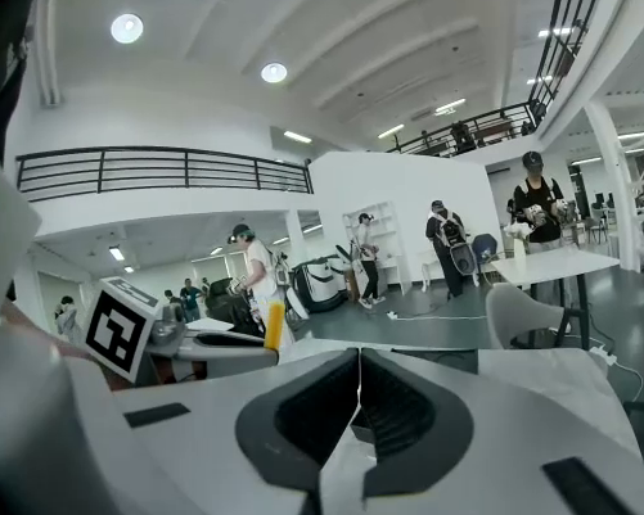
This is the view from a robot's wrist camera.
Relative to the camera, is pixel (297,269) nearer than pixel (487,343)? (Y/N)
N

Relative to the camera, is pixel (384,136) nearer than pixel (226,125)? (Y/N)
N

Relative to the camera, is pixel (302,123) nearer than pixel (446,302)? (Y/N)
N

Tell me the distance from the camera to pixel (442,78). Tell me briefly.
Roughly 4.14 meters.

